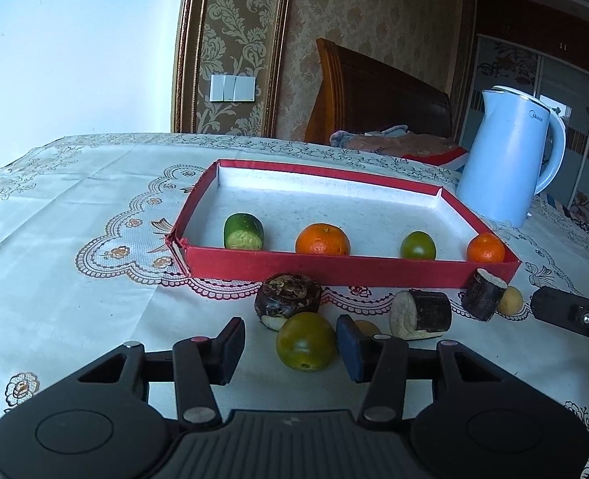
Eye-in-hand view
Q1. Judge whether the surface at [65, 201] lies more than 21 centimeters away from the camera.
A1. Yes

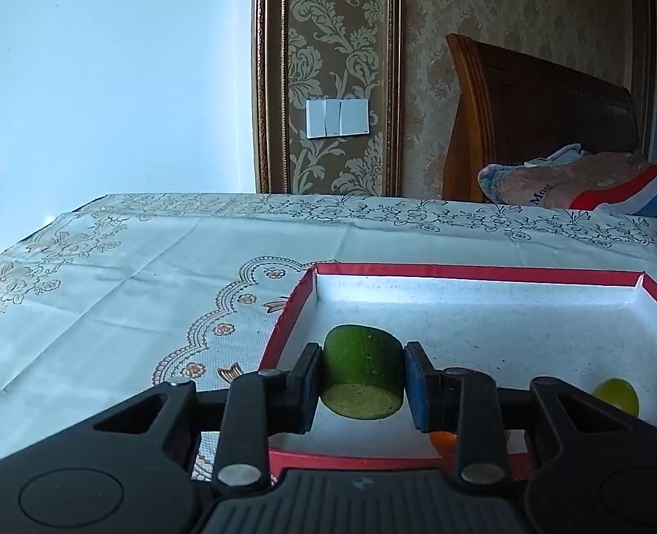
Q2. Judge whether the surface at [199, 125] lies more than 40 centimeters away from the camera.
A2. Yes

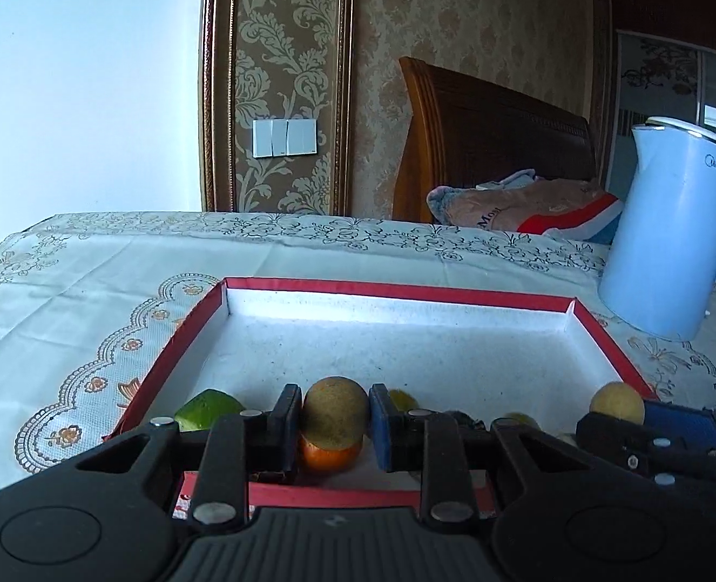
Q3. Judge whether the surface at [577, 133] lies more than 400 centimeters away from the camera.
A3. No

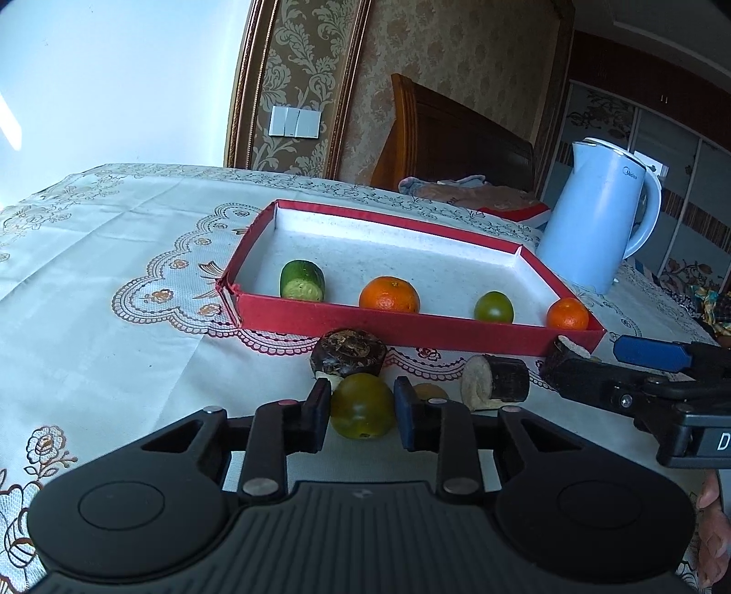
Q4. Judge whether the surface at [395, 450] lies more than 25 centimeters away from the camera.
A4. No

